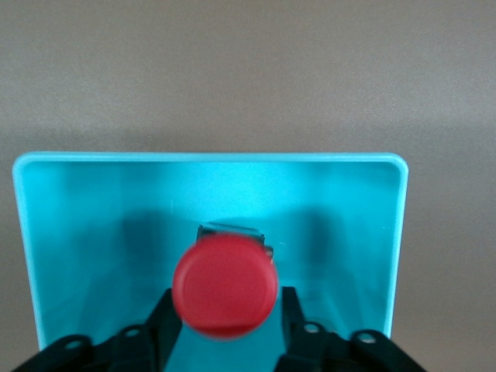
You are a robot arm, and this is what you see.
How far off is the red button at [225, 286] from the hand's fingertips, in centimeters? 5 centimeters
